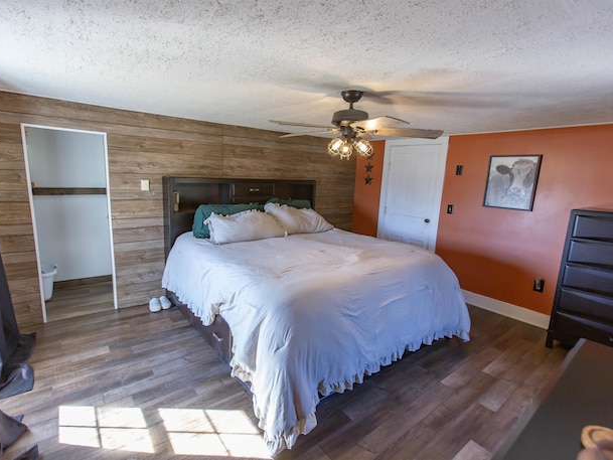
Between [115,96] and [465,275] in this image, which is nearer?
[115,96]

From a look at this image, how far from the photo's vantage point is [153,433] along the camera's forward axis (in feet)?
6.01

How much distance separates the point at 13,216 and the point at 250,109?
7.41 ft

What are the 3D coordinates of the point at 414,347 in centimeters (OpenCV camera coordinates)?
(87, 95, 250)

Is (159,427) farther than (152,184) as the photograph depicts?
No

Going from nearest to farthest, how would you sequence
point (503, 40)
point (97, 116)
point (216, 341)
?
1. point (503, 40)
2. point (216, 341)
3. point (97, 116)

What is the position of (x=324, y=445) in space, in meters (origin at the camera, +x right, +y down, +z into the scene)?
(0.11, 1.25, 1.80)

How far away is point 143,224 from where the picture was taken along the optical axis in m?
3.37

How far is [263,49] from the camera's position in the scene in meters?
1.50

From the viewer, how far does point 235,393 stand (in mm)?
2198

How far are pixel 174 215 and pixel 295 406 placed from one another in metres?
2.43

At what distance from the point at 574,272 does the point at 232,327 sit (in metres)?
2.95

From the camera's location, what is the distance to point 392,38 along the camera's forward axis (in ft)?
4.35

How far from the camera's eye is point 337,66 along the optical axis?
168cm

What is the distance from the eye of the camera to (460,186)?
3.92 meters

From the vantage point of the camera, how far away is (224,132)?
378 cm

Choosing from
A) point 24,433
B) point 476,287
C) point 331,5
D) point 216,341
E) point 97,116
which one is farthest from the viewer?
point 476,287

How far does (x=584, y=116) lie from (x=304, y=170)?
3113mm

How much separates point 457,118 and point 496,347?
2.16m

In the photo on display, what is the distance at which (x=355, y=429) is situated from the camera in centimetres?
193

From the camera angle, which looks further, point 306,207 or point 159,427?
point 306,207

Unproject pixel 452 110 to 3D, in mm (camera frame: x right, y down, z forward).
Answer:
(1199, -984, 2554)

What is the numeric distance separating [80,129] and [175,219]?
3.89ft
